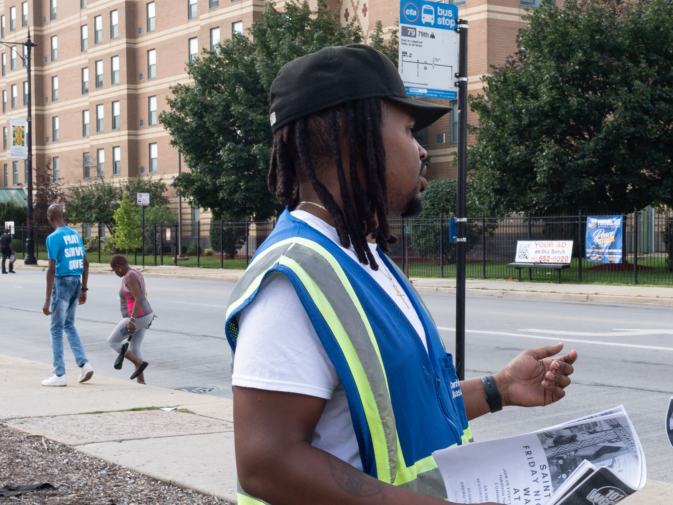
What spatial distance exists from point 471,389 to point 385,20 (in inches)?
1789

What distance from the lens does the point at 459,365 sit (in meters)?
9.29

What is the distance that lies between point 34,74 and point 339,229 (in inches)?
2970

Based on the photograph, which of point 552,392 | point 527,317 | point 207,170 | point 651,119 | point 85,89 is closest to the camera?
point 552,392

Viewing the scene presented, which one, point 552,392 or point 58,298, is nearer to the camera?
point 552,392

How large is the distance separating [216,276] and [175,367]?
24288 millimetres

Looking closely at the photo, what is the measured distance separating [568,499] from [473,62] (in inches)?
1681

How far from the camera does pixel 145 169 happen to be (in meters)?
63.9

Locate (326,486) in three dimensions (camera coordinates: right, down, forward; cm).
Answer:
(-1, 34, 169)

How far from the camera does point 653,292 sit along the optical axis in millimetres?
25161

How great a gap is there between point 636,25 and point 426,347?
32.9 m

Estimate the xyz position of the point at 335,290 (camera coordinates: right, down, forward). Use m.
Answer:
(0.00, 0.06, 1.76)

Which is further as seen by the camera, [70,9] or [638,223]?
[70,9]

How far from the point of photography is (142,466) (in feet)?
25.3

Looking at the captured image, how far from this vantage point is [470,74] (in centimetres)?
4185

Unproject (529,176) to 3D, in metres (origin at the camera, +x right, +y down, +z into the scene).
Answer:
(5.72, -2.26, 34.34)

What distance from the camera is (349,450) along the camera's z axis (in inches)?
71.1

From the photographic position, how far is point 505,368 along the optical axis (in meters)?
2.35

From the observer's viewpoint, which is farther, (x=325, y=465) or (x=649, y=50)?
(x=649, y=50)

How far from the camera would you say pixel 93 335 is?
61.5 ft

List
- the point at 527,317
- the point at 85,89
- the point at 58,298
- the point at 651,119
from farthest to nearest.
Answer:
the point at 85,89 → the point at 651,119 → the point at 527,317 → the point at 58,298

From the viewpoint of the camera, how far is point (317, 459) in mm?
1704

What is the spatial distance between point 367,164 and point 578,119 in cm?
3220
